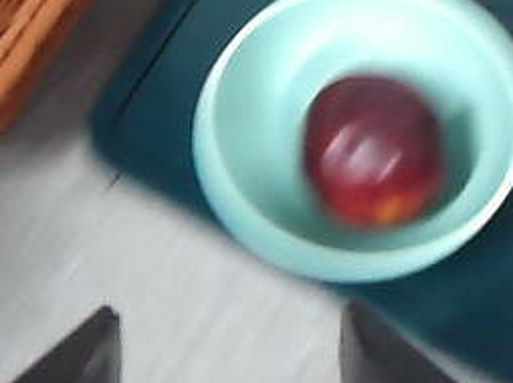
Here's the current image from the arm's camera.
is the plum near column 374, row 140 thinner than 9.8 centimetres across

yes

What does the teal bowl near column 382, row 23 measure across?

~12.8 centimetres

I'd like the distance from the camera to the teal bowl near column 382, row 23.

~37.6 centimetres

